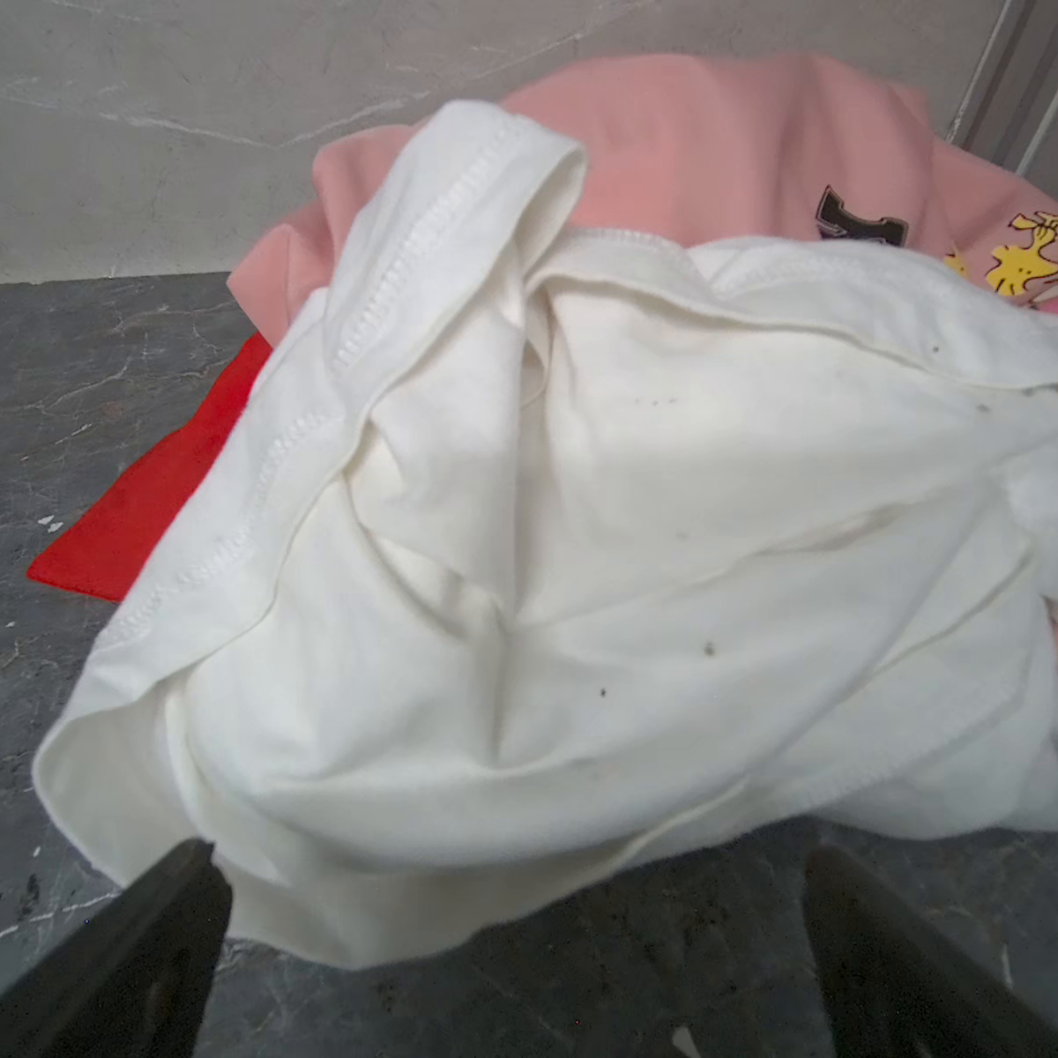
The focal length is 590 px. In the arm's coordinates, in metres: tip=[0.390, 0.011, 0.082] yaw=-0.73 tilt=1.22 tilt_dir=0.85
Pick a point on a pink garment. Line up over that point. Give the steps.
Pink garment: pixel (787, 145)
Going straight down, the gripper lands at: (518, 960)
Offset right in the picture ~ 0.100 m
Offset up in the picture ~ 0.202 m
Picture right, in the arm's axes = (cos(yaw), sin(yaw)) = (cos(-0.73), sin(-0.73)) = (0.745, -0.667)
Picture up, in the arm's axes = (-sin(yaw), cos(yaw)) = (0.667, 0.745)
Move = offset right * picture right + offset up * picture up = 0.100 * (0.745, -0.667) + 0.202 * (0.667, 0.745) = (0.209, 0.084) m
Goal = tip + move = (0.390, 0.011) + (0.209, 0.084) = (0.599, 0.095) m
Distance to move = sqrt(0.209**2 + 0.084**2) = 0.225 m
Lined up already (within 0.02 m)? 0.225 >= 0.02, so no
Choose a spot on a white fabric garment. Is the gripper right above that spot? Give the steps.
White fabric garment: pixel (640, 531)
Going straight down, the gripper lands at: (518, 960)
Offset right in the picture ~ 0.027 m
Offset up in the picture ~ 0.050 m
Picture right, in the arm's axes = (cos(yaw), sin(yaw)) = (cos(-0.73), sin(-0.73)) = (0.745, -0.667)
Picture up, in the arm's axes = (-sin(yaw), cos(yaw)) = (0.667, 0.745)
Move = offset right * picture right + offset up * picture up = 0.027 * (0.745, -0.667) + 0.050 * (0.667, 0.745) = (0.053, 0.019) m
Goal = tip + move = (0.390, 0.011) + (0.053, 0.019) = (0.443, 0.030) m
Distance to move = sqrt(0.053**2 + 0.019**2) = 0.056 m
Lined up (within 0.02 m)? 0.056 >= 0.02, so no
